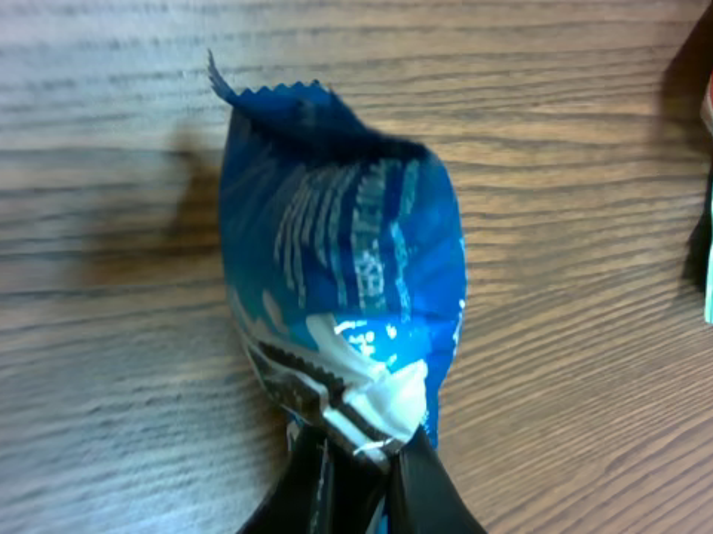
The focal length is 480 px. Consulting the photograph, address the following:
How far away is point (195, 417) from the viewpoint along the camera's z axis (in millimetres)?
142

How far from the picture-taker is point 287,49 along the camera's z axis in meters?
0.138

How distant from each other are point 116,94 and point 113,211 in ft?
0.097

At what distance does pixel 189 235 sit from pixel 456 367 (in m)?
0.107

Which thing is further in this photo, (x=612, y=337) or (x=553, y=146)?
(x=612, y=337)

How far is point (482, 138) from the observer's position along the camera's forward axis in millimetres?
171

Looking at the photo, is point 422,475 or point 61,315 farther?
point 61,315

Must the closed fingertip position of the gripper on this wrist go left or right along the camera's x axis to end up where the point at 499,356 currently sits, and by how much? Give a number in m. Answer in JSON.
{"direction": "right", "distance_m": 0.056}

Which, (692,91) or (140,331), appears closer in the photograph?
(140,331)

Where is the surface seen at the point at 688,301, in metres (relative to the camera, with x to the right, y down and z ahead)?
(0.168, 0.018, 0.240)

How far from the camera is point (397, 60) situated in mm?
153

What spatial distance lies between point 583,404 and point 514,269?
0.079 m

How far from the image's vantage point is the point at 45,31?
113mm

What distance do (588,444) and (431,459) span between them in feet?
0.608

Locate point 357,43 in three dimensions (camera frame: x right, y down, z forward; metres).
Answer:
(0.000, -0.068, 0.147)

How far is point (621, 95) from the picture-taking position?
19.8 cm

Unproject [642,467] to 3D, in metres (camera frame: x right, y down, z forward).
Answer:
(0.147, 0.103, 0.243)

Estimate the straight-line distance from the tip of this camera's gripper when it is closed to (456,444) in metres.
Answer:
0.105

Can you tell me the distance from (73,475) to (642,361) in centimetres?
23.7

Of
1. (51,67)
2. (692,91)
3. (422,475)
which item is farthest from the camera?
(692,91)

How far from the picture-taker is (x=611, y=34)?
0.627 ft

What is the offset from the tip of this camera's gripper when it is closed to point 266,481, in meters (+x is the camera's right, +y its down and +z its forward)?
(-0.030, 0.034, 0.060)

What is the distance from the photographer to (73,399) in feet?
0.418

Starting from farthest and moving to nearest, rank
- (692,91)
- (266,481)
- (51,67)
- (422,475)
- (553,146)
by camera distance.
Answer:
(692,91) > (553,146) > (266,481) > (51,67) > (422,475)

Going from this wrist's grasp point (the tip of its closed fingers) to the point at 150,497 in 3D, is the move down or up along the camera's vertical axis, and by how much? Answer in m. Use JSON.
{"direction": "down", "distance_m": 0.033}

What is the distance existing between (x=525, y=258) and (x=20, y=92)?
0.168 m

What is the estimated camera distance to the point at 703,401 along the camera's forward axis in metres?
0.259
